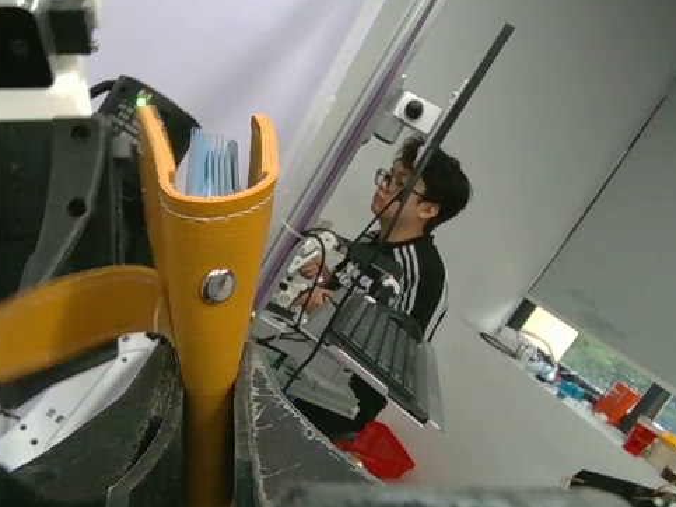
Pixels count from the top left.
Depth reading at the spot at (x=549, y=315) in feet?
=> approx. 10.5 ft
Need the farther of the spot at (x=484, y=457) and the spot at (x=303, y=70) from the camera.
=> the spot at (x=484, y=457)
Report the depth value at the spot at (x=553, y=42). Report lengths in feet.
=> approx. 9.0 ft
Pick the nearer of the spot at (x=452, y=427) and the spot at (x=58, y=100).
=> the spot at (x=58, y=100)
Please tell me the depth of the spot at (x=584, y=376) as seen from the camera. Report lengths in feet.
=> approx. 9.7 ft
